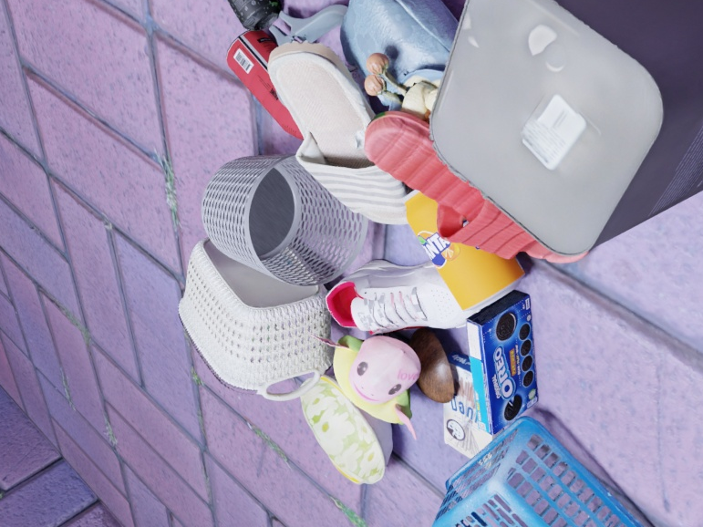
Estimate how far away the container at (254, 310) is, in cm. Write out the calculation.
Edge pixels: (179, 301), (330, 363)
Actual size across the line of sight: about 23.0 cm
Size in pixels = sqrt((330 - 179)^2 + (363 - 301)^2) = 163 px
Focal length: about 840 px
Depth = focal length * actual size / size in pixels = 840 * 23.0 / 163 = 118.5 cm
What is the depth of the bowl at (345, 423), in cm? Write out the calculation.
Edge pixels: (300, 397), (385, 465)
Actual size across the line of sight: about 16.5 cm
Size in pixels = sqrt((385 - 300)^2 + (465 - 397)^2) = 109 px
Depth = focal length * actual size / size in pixels = 840 * 16.5 / 109 = 127.2 cm
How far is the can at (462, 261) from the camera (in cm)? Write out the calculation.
Edge pixels: (412, 192), (483, 305)
Actual size across the line of sight: about 14.3 cm
Size in pixels = sqrt((483 - 412)^2 + (305 - 192)^2) = 133 px
Depth = focal length * actual size / size in pixels = 840 * 14.3 / 133 = 90.3 cm
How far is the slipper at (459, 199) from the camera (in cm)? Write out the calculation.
Edge pixels: (383, 113), (564, 262)
Actual size across the line of sight: about 22.5 cm
Size in pixels = sqrt((564 - 383)^2 + (262 - 113)^2) = 234 px
Depth = focal length * actual size / size in pixels = 840 * 22.5 / 234 = 80.8 cm
